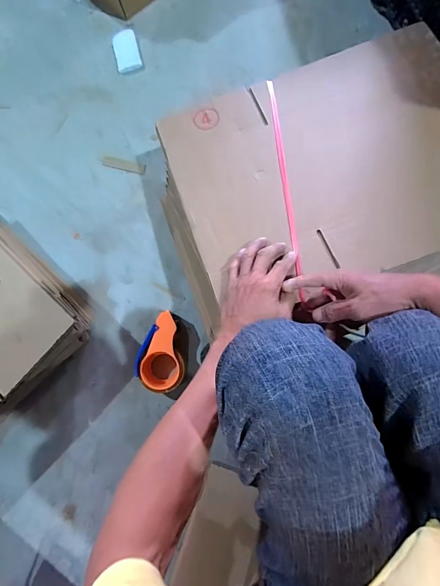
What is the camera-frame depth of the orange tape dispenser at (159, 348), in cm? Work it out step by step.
Edges: (159, 314), (174, 389)
True size across the line of sight ~ 15.6 cm
Apparent size = sqrt((174 - 159)**2 + (389 - 314)**2) = 76 px
Focal length ~ 340 px
Depth = focal length * true size / apparent size = 340 * 15.6 / 76 = 69.8 cm
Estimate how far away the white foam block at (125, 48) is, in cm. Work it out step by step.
Edges: (121, 30), (132, 72)
True size across the line of sight ~ 10.8 cm
Apparent size = sqrt((132 - 121)**2 + (72 - 30)**2) = 43 px
Depth = focal length * true size / apparent size = 340 * 10.8 / 43 = 85.4 cm
